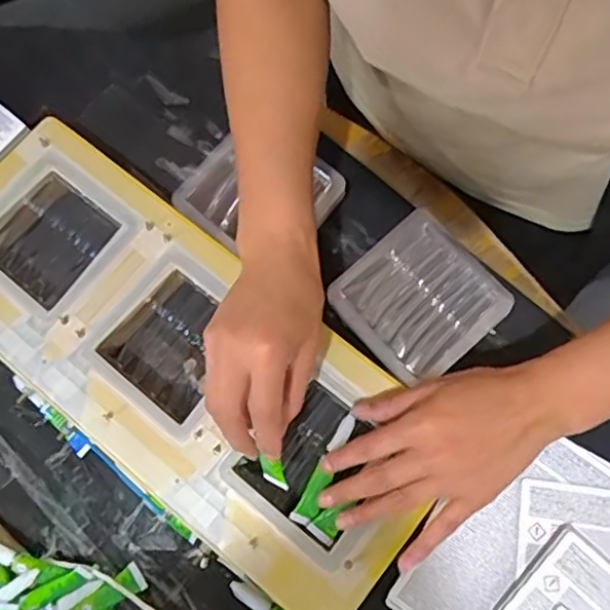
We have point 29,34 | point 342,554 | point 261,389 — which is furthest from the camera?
point 29,34

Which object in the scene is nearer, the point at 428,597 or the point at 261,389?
the point at 261,389

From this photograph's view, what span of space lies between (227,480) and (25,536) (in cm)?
16.7

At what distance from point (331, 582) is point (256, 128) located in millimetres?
302

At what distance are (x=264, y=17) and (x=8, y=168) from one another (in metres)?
0.26

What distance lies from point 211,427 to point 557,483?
0.834ft

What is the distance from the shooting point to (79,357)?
469mm

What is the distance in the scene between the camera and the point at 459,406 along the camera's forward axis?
0.40 m

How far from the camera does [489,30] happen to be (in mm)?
287

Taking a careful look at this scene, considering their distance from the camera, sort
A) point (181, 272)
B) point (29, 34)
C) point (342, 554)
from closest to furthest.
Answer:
point (342, 554) < point (181, 272) < point (29, 34)

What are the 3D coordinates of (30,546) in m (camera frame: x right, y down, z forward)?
(-0.204, 0.180, 0.472)

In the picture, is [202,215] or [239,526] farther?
[202,215]

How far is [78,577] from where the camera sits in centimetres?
44.7

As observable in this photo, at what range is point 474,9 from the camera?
0.926 feet

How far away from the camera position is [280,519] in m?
0.44

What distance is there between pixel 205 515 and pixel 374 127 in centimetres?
35.0

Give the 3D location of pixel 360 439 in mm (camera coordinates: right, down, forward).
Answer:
(36, 87, 414)

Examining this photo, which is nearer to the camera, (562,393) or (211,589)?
(562,393)

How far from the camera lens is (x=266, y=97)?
15.90 inches

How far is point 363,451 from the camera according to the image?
1.341ft

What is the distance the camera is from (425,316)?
483 millimetres

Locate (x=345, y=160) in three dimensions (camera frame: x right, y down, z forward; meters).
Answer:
(0.034, -0.121, 0.531)

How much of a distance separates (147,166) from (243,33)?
0.610 ft
